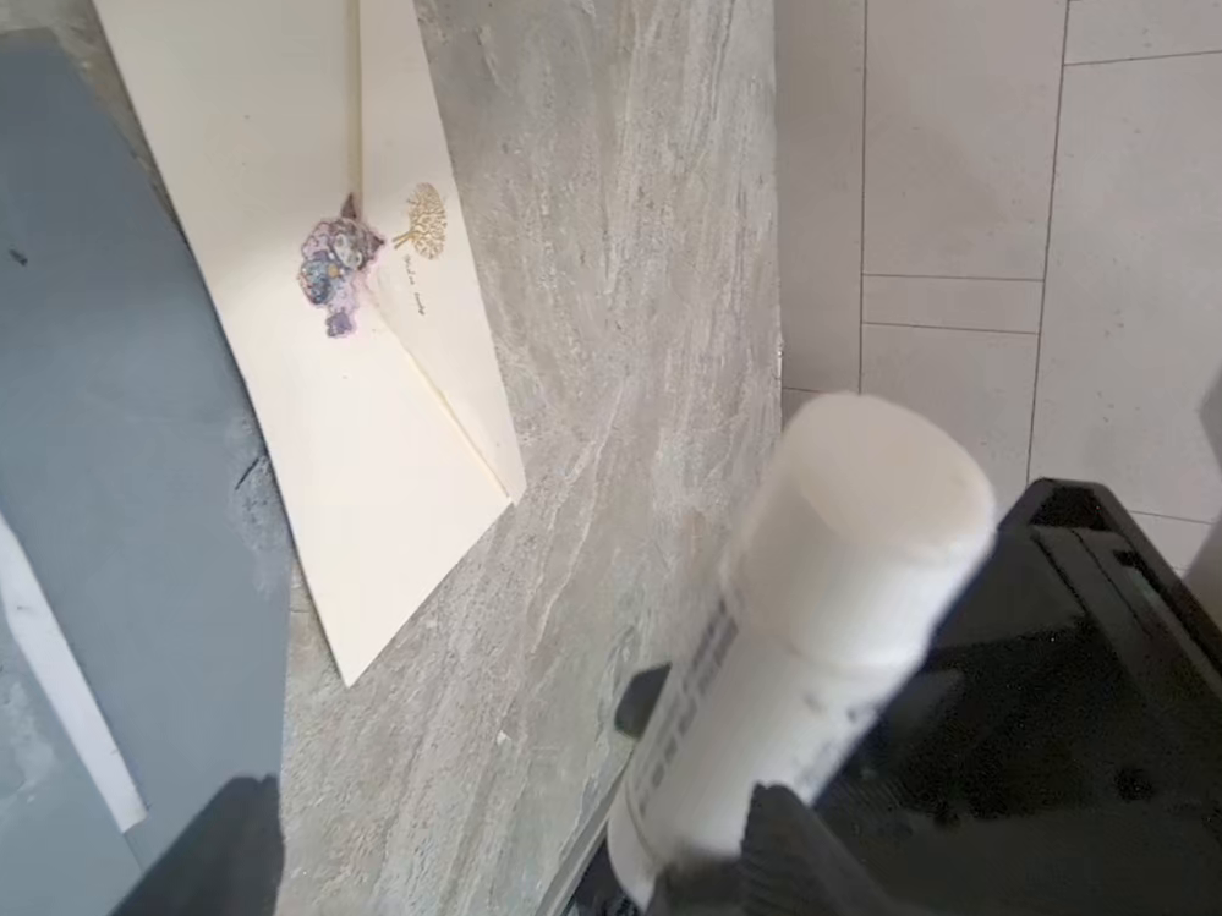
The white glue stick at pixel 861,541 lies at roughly four inches from the camera.
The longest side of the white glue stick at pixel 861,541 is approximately three inches.
